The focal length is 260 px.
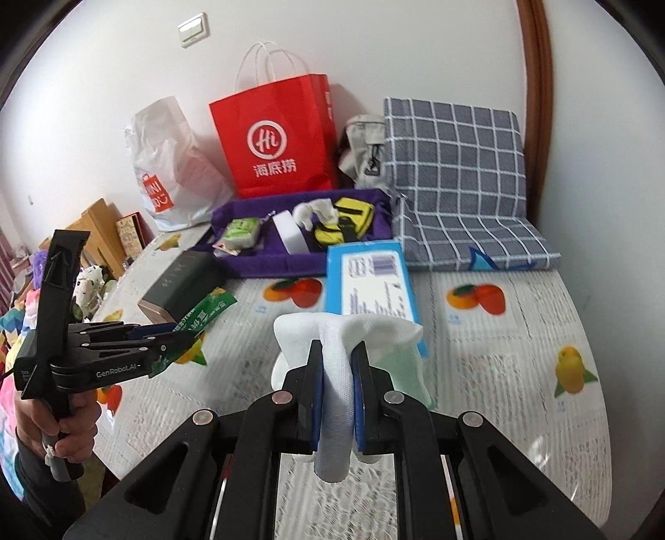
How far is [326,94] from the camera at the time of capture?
0.426m

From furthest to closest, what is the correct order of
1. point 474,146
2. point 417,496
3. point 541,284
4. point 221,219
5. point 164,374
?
1. point 221,219
2. point 474,146
3. point 541,284
4. point 164,374
5. point 417,496

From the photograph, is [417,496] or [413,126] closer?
[417,496]

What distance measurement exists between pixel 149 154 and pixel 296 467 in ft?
1.993

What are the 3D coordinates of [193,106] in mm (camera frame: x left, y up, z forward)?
(387, 470, 482)

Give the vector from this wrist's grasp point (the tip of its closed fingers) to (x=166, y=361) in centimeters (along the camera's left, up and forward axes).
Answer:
(15.2, -3.3, 5.1)

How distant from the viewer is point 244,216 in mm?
522

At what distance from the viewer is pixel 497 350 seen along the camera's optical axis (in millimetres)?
238

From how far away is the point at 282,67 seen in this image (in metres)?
0.420

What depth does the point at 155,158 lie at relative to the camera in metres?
0.394

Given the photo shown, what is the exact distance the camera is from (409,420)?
0.206 feet

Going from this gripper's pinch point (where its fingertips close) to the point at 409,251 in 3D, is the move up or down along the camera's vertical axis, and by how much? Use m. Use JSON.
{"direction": "up", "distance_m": 0.078}

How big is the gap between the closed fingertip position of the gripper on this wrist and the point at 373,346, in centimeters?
1.8

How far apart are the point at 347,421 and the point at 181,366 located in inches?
11.33

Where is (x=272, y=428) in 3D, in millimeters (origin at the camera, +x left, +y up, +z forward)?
(18, -40, 61)

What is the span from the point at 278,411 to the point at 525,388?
262 millimetres

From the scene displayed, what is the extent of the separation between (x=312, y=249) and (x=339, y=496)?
12.88 inches

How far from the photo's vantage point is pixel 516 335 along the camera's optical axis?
0.805 feet

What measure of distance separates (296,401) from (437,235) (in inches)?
13.70

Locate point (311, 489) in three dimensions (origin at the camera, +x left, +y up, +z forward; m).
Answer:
(0.024, -0.182, 0.170)

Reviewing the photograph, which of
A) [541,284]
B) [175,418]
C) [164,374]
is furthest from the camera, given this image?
[541,284]

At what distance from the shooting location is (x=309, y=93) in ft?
1.220

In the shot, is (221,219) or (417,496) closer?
(417,496)

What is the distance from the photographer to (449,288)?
311 millimetres

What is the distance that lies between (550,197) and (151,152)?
0.912 metres

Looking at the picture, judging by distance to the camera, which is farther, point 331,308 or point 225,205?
point 225,205

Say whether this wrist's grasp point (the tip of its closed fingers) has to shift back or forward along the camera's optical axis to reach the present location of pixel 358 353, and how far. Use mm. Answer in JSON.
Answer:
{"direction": "back", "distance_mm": 25}
